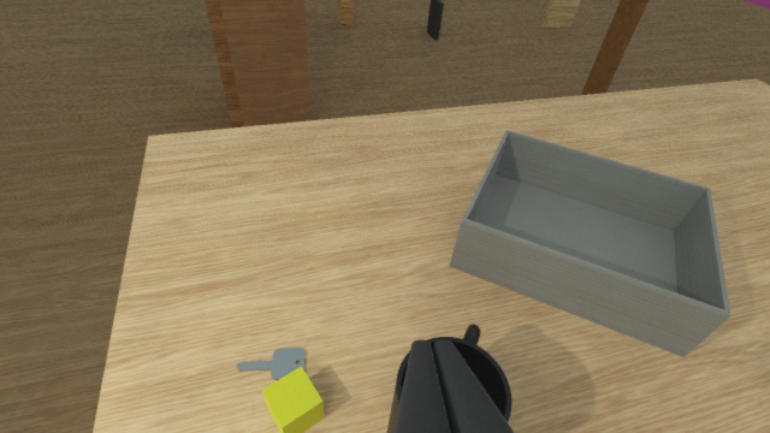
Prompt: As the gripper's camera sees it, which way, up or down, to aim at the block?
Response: Down

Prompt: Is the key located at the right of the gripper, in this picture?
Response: Nope

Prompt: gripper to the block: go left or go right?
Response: Left

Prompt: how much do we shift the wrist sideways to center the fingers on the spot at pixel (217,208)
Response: Left by 0.202 m

